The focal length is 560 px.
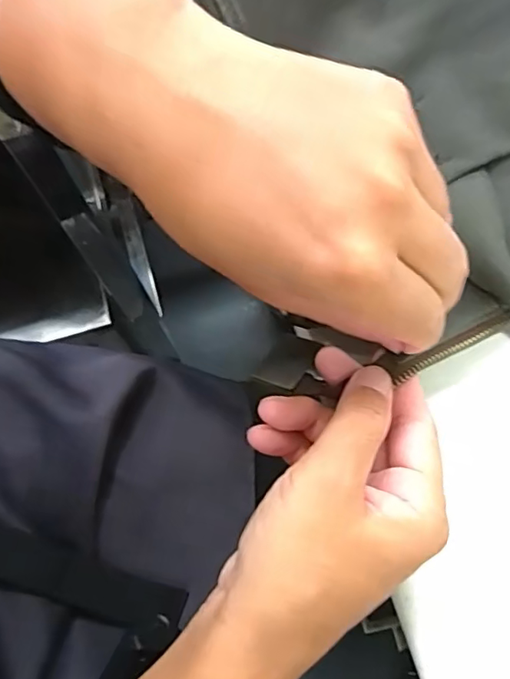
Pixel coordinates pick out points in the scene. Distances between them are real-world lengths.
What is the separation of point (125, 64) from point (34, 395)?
10.62 inches

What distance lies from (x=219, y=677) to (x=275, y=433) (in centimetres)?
10.3

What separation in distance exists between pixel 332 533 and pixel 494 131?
0.20 m

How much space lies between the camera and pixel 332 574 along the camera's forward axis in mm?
186

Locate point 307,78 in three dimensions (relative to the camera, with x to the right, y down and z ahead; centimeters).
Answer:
(1.8, -7.6, 18.7)

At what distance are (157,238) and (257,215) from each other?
3.638ft

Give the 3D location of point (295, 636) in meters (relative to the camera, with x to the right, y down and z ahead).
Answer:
(0.014, 0.106, 0.183)

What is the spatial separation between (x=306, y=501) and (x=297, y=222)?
0.09m

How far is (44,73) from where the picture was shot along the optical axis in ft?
0.66

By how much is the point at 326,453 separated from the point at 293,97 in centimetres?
11.6

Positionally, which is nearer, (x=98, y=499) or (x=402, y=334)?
(x=402, y=334)

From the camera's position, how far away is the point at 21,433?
389 mm

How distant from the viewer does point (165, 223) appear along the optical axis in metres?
0.21

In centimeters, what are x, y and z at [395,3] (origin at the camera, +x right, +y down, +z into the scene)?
(6.3, -14.1, 26.9)

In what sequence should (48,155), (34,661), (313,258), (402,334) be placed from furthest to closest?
1. (48,155)
2. (34,661)
3. (402,334)
4. (313,258)

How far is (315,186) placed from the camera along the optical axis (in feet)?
0.57

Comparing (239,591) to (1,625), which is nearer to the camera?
(239,591)

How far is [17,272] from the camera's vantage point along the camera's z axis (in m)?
0.66

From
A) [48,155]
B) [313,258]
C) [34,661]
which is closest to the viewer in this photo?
[313,258]

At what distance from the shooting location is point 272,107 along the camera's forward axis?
184 millimetres

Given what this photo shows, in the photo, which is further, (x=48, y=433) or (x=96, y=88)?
(x=48, y=433)

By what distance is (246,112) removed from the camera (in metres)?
0.18

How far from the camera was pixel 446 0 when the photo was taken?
0.898ft
